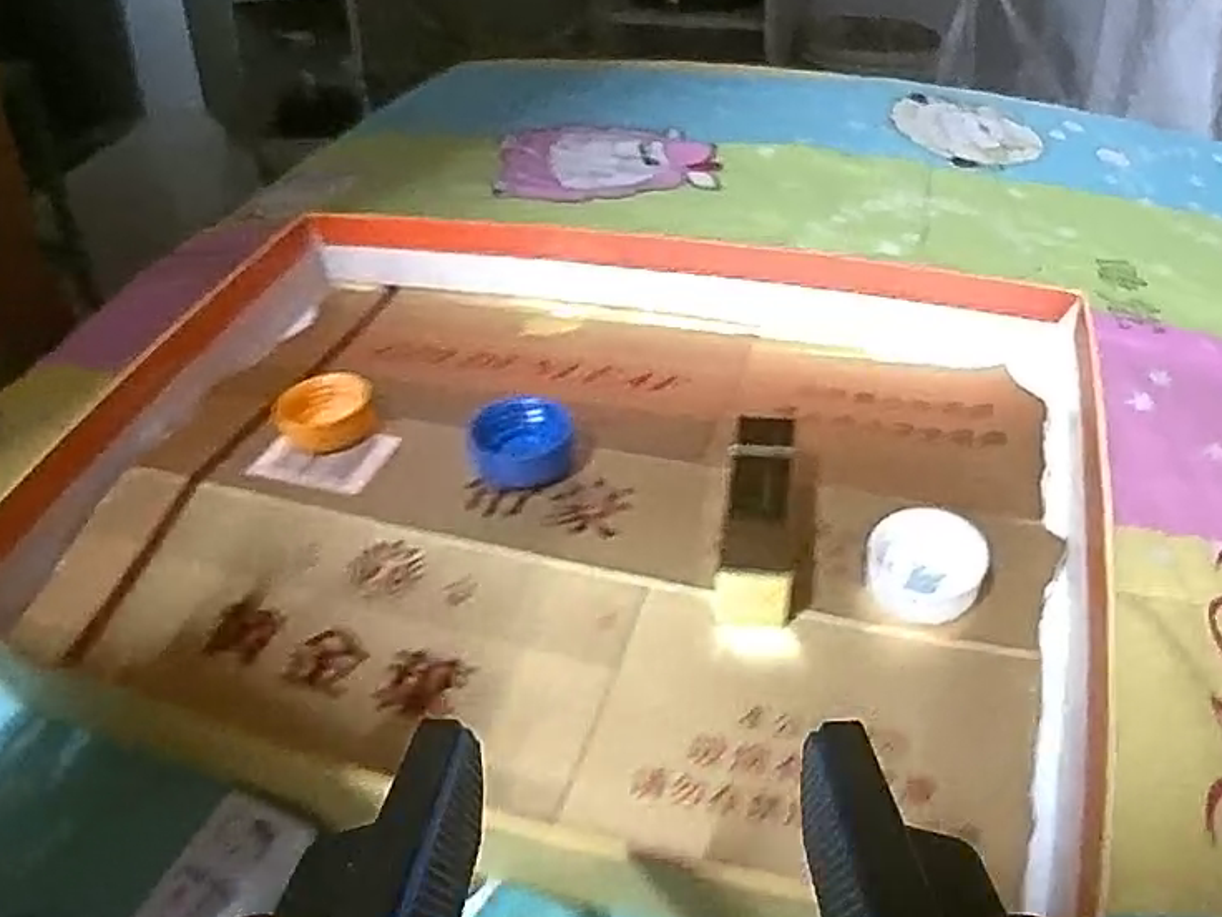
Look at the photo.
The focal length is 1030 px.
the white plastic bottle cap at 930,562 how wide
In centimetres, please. 3.2
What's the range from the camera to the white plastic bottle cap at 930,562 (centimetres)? 25.0
